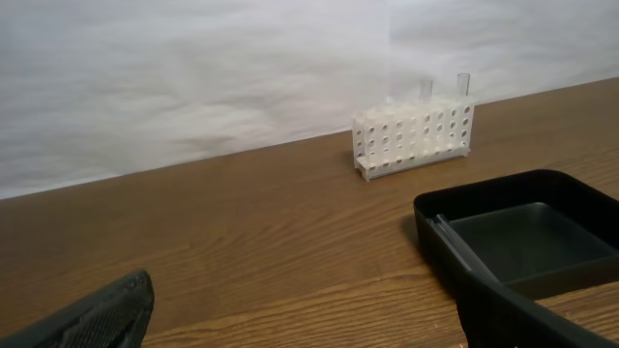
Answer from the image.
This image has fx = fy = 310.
Prompt: Can you tell how far the white wall at (194, 77) is from the camera, in cm? Answer in a sentence.
Response: Its depth is about 55.8 cm.

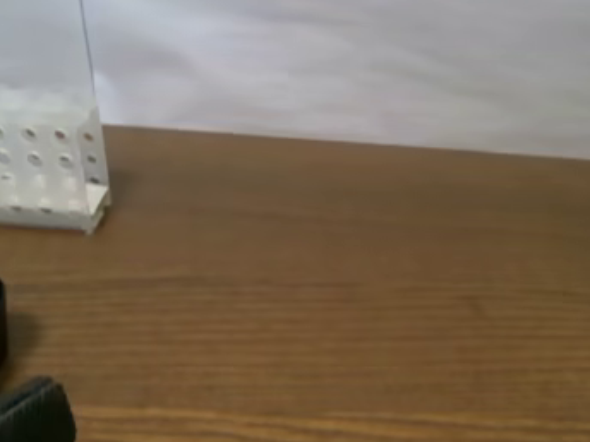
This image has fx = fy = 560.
Prompt: Can you tell how far the surface at (273, 163) is from the camera, in cm? Answer in a sentence.
Response: Its depth is about 57.7 cm.

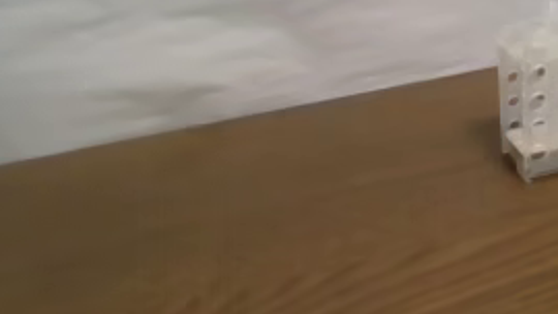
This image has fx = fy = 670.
Prompt: Can you tell how far the surface at (494, 257) is from the camera, in cm? Answer in a sentence.
Response: Its depth is about 39.2 cm.

